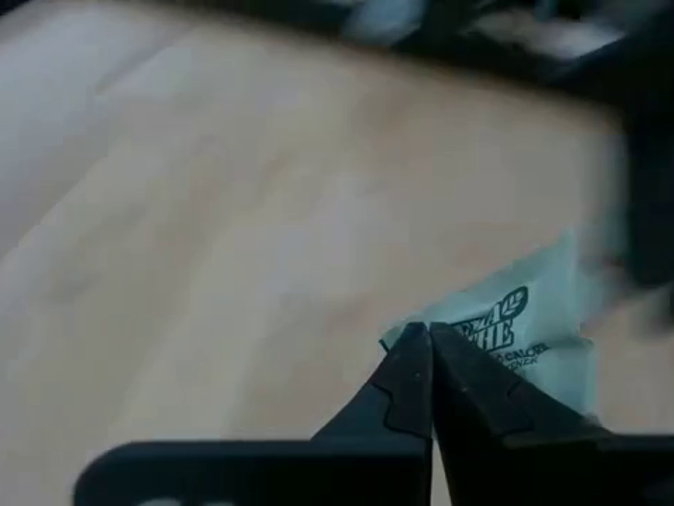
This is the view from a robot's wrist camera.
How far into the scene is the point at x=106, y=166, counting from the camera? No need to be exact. 297 millimetres.
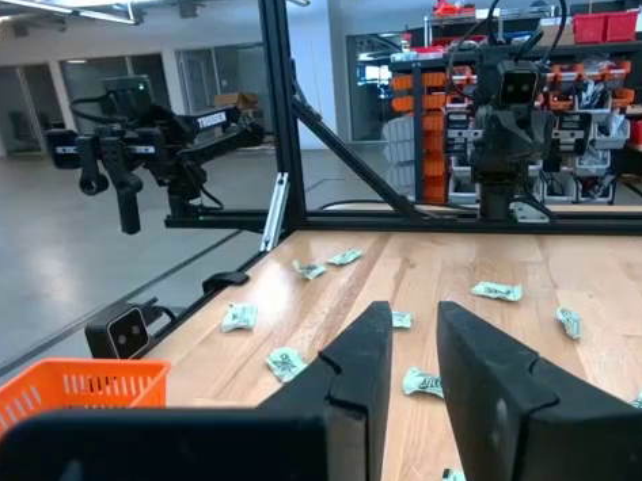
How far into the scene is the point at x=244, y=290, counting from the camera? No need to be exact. 581 millimetres.
